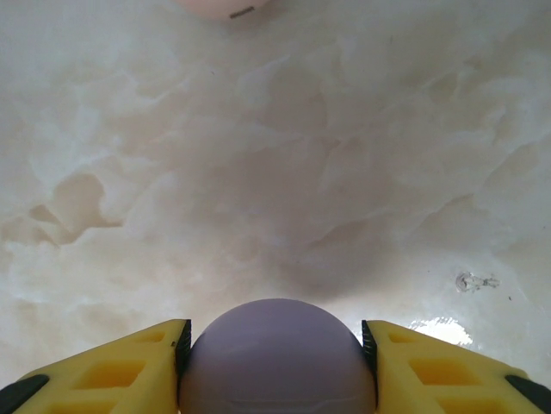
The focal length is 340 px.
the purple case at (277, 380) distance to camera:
2.9 in.
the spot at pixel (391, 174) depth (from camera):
4.7 in.
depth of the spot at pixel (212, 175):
5.2 in.
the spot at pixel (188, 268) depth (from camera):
5.5 in.
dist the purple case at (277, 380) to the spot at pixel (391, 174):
3.1 in.
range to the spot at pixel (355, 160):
4.7 in.
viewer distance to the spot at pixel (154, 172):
5.3 in.
